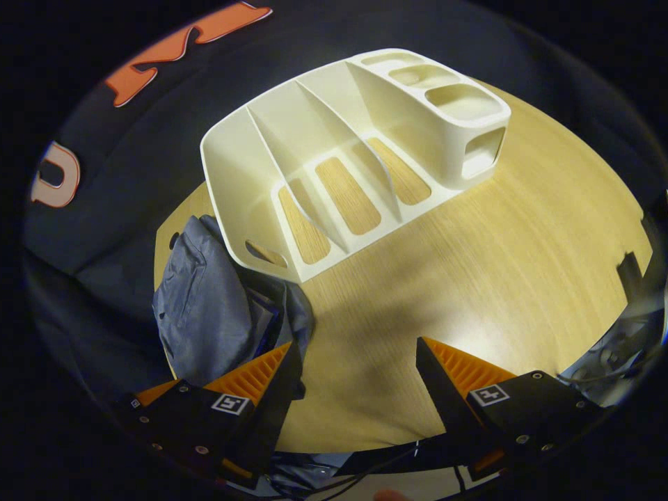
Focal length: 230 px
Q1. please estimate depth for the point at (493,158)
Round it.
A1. Looking through the camera, the point at (493,158) is about 21 centimetres away.

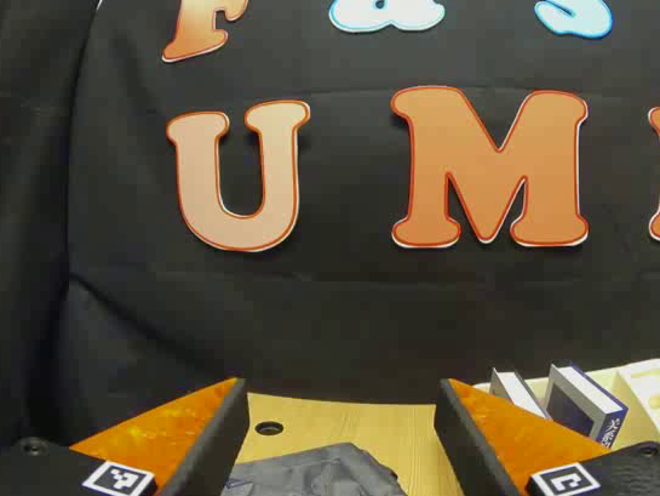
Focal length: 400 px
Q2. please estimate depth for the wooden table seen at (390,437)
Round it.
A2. Looking through the camera, the wooden table seen at (390,437) is about 68 centimetres away.

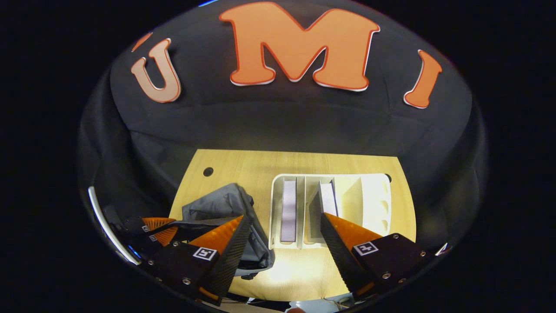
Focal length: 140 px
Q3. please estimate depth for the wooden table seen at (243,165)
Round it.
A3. Looking through the camera, the wooden table seen at (243,165) is about 62 centimetres away.

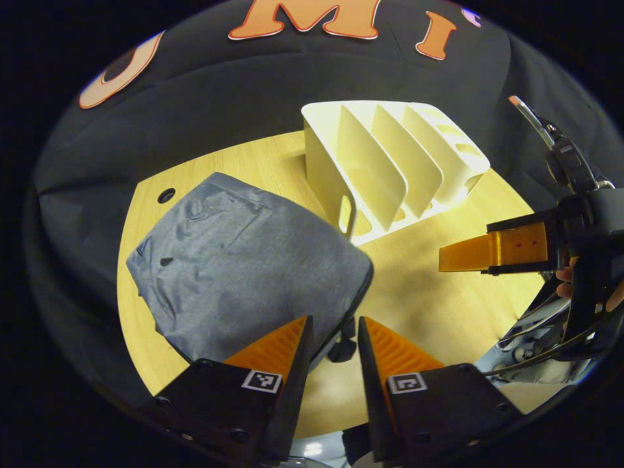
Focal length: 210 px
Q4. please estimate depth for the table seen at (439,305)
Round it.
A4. Looking through the camera, the table seen at (439,305) is about 29 centimetres away.

